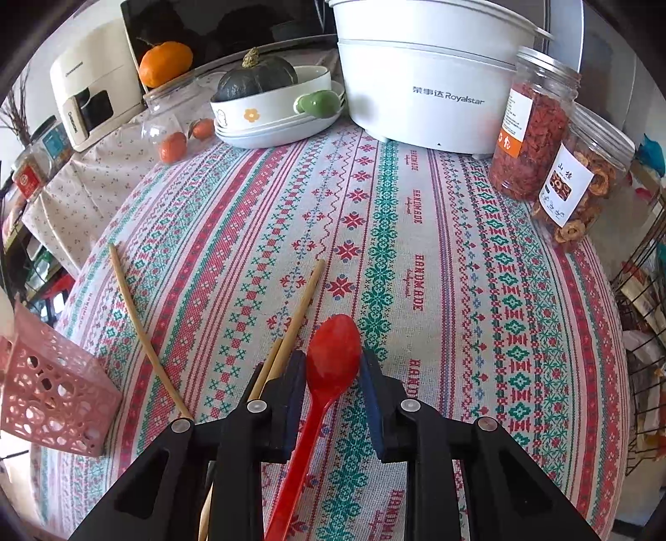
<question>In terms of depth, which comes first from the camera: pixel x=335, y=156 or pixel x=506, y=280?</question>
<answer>pixel x=506, y=280</answer>
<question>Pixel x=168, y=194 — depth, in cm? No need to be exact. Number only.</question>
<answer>24</answer>
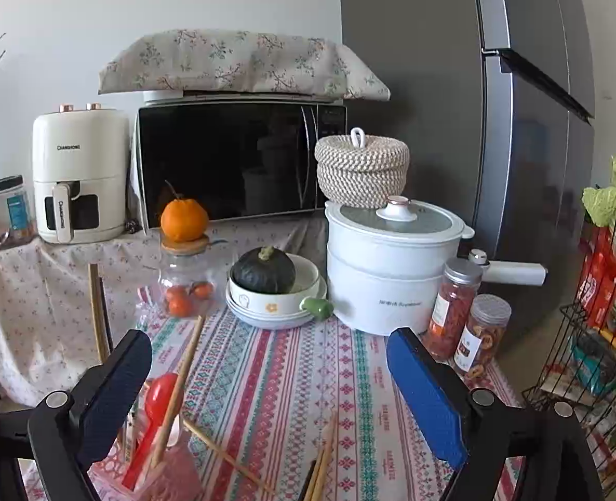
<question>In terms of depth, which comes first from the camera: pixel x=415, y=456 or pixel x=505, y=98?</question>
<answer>pixel x=415, y=456</answer>
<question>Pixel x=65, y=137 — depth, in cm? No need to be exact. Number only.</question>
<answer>48</answer>
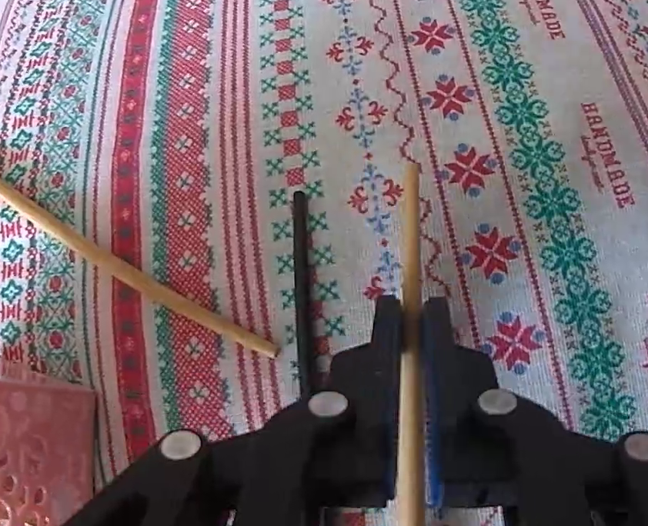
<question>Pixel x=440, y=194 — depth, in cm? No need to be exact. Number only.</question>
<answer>14</answer>
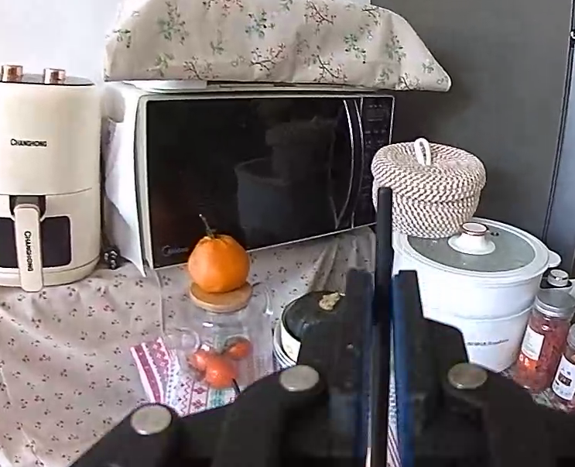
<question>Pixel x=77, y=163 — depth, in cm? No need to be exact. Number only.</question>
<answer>64</answer>
